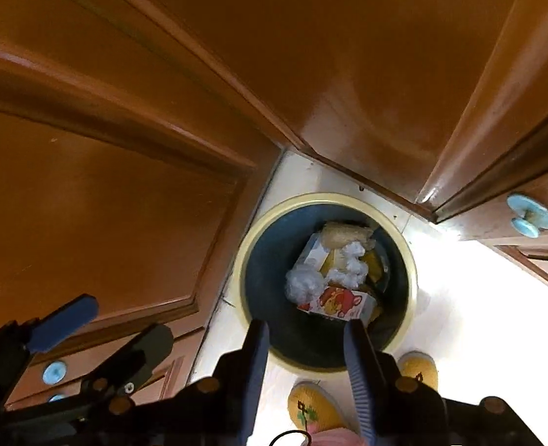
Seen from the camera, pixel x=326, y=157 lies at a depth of 441 mm.
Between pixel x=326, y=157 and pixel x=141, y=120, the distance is 270 mm.
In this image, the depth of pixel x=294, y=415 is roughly 512 mm.
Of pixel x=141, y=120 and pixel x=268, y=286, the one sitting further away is pixel x=268, y=286.
